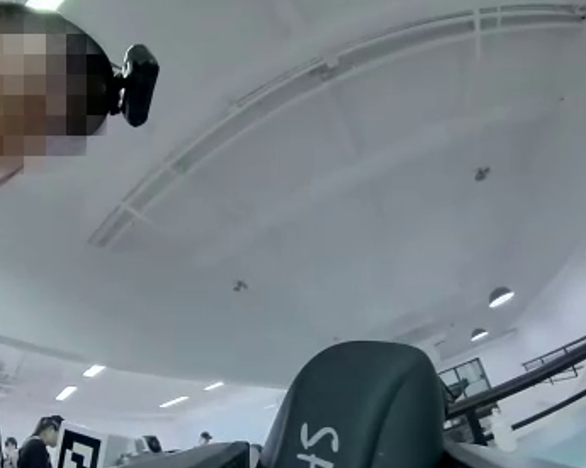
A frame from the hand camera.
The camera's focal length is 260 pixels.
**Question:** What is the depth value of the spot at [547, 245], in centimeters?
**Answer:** 344.0 cm

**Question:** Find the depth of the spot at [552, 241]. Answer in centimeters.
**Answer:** 327.7 cm

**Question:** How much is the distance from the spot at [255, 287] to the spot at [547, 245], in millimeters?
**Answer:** 5383 mm

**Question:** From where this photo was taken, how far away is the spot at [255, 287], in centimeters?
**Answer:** 432.0 cm

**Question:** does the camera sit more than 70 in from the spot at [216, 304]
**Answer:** Yes

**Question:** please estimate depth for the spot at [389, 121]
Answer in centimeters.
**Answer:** 276.3 cm

